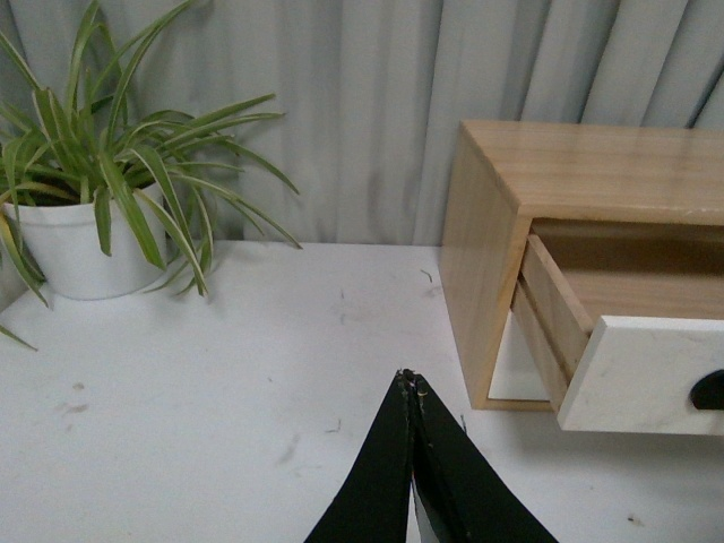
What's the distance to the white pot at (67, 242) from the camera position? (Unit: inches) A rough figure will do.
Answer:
about 19 in
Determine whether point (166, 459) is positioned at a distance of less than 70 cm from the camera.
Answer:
yes
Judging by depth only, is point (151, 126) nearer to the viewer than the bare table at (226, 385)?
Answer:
no
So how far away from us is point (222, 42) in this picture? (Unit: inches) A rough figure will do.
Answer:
about 21 in
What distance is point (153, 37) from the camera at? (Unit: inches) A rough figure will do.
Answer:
about 21 in
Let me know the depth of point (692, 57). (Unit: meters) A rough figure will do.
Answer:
about 0.53 m
